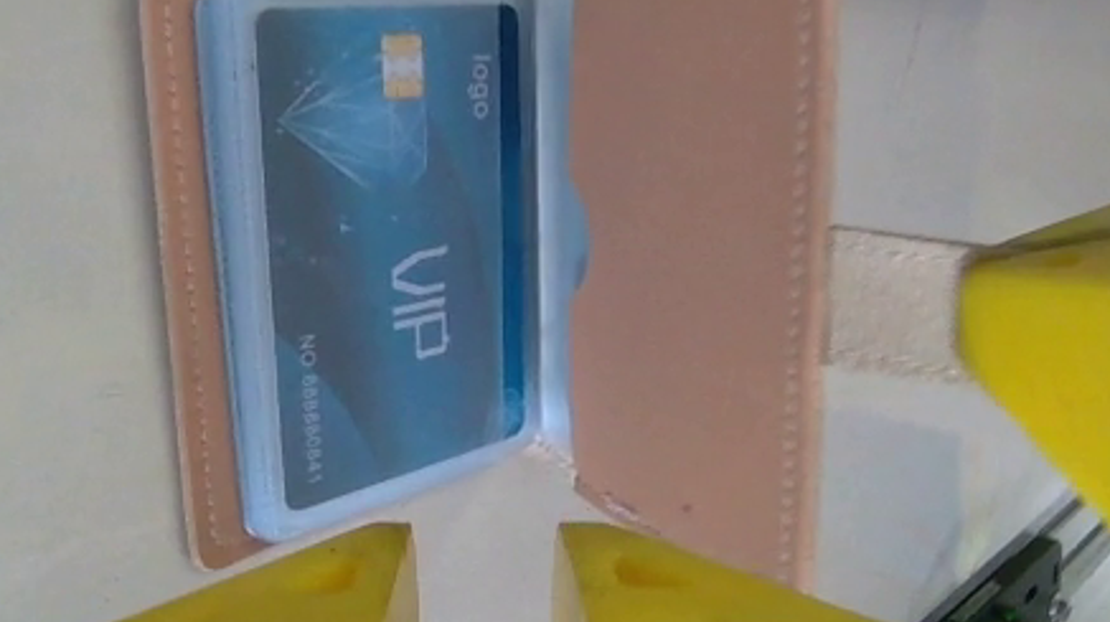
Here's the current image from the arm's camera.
If the wallet rolls and bumps the blue card at x=392, y=112, does the blue card at x=392, y=112 get pushed left or right as the camera sees it?
left
From the camera's view, the wallet is not on which side of the blue card at x=392, y=112: left or right?
left
